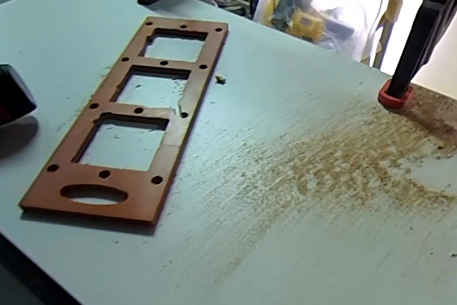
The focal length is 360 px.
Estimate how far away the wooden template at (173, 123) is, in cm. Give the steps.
Edge pixels: (217, 22), (85, 215)
True span ≈ 25.0 cm
Span in pixels = √((217 - 85)² + (215 - 22)²) = 234 px
Depth = focal length × true span / span in pixels = 360 × 25.0 / 234 = 38.5 cm
